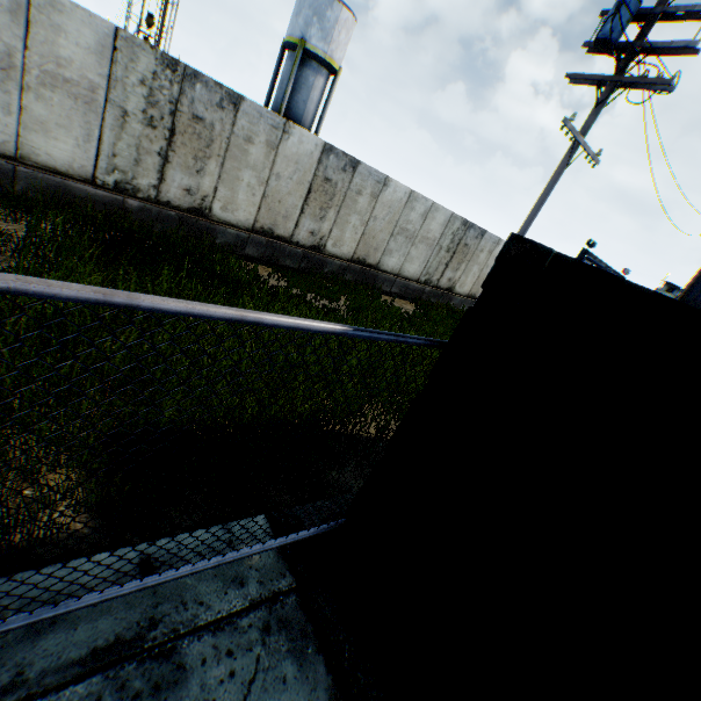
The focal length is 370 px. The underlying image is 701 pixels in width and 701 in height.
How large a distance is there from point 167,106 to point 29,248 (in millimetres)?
4326

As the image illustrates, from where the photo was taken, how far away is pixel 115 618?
233cm

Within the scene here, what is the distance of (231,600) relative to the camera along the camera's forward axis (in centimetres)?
270

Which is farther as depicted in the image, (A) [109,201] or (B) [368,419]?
(A) [109,201]

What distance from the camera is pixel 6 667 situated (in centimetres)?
197

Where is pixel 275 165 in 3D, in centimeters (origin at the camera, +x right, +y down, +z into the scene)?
(-196, -489, 961)

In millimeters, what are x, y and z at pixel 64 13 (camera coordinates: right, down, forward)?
(-5000, -5916, 6308)

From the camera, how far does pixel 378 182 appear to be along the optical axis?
1156 cm

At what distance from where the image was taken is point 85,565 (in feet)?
8.20

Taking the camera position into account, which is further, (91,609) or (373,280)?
(373,280)

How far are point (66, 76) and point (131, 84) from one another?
1070mm

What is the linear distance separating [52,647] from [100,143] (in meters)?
8.78

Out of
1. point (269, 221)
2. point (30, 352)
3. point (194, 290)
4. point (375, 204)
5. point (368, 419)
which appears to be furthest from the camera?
point (375, 204)

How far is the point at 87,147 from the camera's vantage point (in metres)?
7.46

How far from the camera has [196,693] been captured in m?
2.20

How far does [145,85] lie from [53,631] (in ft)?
29.9

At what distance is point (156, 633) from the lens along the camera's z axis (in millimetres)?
2359

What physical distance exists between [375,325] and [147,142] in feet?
22.1

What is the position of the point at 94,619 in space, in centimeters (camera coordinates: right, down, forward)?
(-156, 163, 229)

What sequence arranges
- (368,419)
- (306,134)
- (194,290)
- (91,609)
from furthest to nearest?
1. (306,134)
2. (194,290)
3. (368,419)
4. (91,609)

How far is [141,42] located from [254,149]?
2.85 metres

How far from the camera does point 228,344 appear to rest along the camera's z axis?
5.34 metres

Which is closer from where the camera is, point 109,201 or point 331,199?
point 109,201
